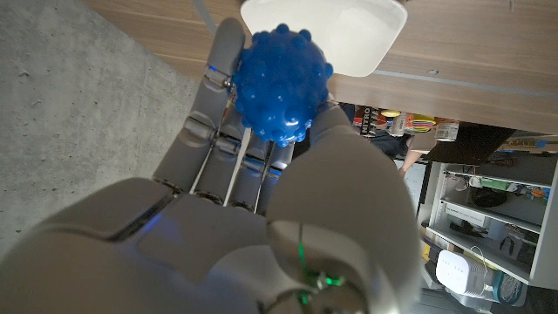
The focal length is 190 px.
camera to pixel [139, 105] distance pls 0.51 meters
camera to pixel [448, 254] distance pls 1.84 meters
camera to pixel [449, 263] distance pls 1.82 meters
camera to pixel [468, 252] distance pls 1.78 meters
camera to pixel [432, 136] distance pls 1.06 meters
